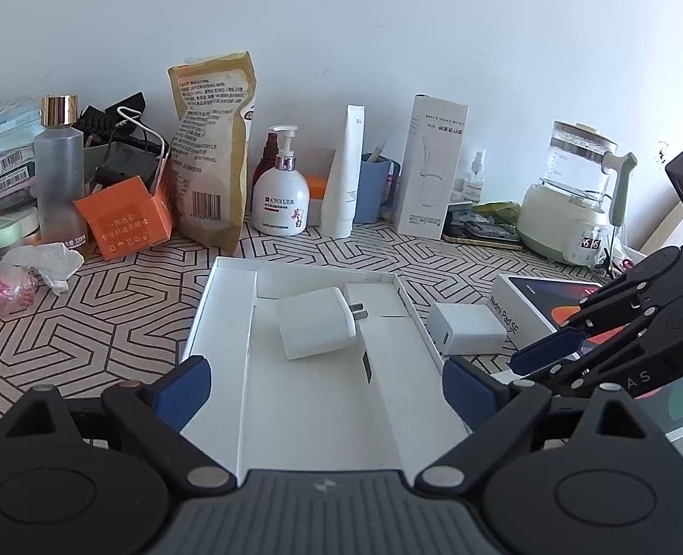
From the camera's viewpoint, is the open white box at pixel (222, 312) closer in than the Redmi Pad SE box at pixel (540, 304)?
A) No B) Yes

B) Yes

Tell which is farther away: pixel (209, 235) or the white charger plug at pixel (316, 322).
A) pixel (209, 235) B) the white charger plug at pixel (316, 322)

A) pixel (209, 235)

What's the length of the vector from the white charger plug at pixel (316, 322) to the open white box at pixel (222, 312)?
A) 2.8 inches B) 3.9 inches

A) 2.8 inches

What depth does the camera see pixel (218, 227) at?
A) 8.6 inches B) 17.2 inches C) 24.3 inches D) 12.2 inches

B) 17.2 inches

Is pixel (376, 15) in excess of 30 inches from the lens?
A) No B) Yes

A) No

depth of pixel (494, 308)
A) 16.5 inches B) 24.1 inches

A) 16.5 inches

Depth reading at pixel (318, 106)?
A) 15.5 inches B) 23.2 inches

B) 23.2 inches

